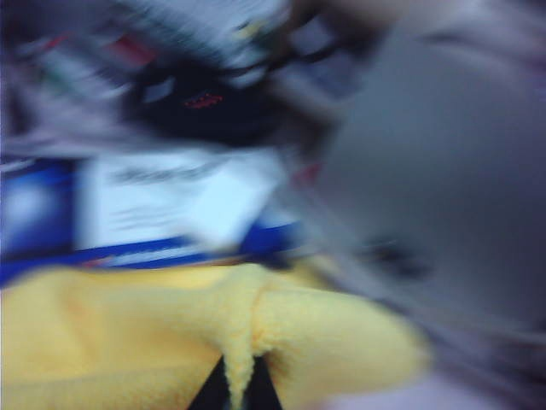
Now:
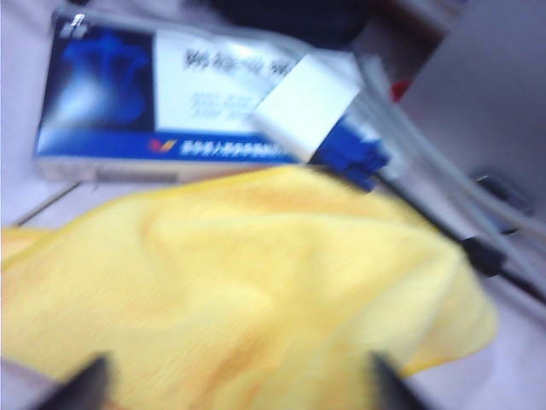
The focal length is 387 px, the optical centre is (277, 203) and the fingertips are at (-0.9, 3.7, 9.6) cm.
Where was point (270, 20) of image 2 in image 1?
[193, 131]
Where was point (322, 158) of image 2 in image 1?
[248, 247]
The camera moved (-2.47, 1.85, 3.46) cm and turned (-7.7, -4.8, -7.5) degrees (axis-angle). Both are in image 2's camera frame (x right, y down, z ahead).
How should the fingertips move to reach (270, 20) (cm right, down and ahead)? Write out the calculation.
In image 1: (193, 131)
Lens distortion: small
Without the rotation = (193, 131) rotated by (7.7, 4.8, 7.5) degrees = (238, 68)
Parallax in y = 68 - 20 = 48 px
Pixels from centre = 68 - 203 = -135 px
Depth = (focal length · move down - pixels from centre · move ahead) / parallax = (387 · 1.85 - (-135) · 3.46) / 48 = (715.95 - (-467.1)) / 48 = 1183.05 / 48 = 24.6 cm
Right of the camera = (x - centre x) · depth / focal length = (270 - 277) · 24.6 / 387 = -0.4 cm
Down from the camera = (y - centre y) · depth / focal length = (20 - 203) · 24.6 / 387 = -11.6 cm
From the fingertips = (right, down, depth) - fingertips = (-0.4, -11.6, 24.6) - (-0.9, 3.7, 9.6) = (0.5, -15.3, 15.0) cm
Would closing now pinch that exact spot? no
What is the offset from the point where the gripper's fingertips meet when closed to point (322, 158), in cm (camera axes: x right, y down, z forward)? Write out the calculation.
In image 1: (248, 247)
Lens distortion: small
Without the rotation = (248, 247) rotated by (7.7, 4.8, 7.5) degrees = (278, 193)
Parallax in x = 278 - 322 = -44 px
Pixels from centre = 278 - 277 = 1 px
Depth = (focal length · move right - pixels from centre · move ahead) / parallax = (387 · (-2.47) - 1 · 3.46) / (-44) = (-955.89 - 3.46) / (-44) = -959.35 / (-44) = 21.8 cm
Right of the camera = (x - centre x) · depth / focal length = (322 - 277) · 21.8 / 387 = 2.5 cm
Down from the camera = (y - centre y) · depth / focal length = (158 - 203) · 21.8 / 387 = -2.5 cm
From the fingertips = (right, down, depth) - fingertips = (2.5, -2.5, 21.8) - (-0.9, 3.7, 9.6) = (3.4, -6.2, 12.2) cm
Would closing now pinch that exact spot? no
